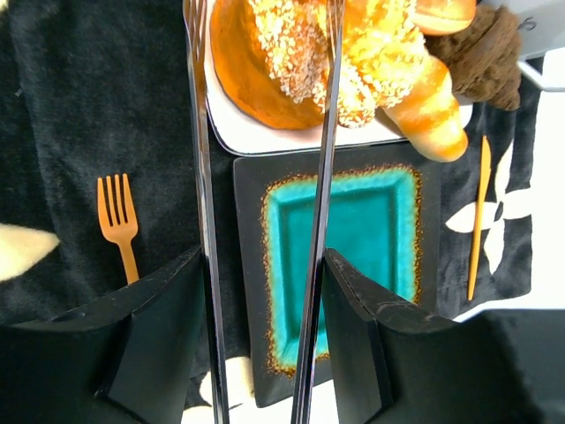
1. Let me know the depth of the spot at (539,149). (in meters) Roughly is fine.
It's 0.44 meters away.
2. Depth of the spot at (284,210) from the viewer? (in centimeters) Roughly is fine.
The camera is 28 centimeters from the spot at (284,210).
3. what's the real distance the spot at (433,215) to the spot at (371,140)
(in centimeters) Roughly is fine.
It's about 11 centimeters.
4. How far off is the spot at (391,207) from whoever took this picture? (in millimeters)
Looks like 327 millimeters.
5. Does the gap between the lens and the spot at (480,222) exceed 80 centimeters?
nope
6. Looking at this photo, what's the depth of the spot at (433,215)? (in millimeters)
Somewhere near 340 millimeters.
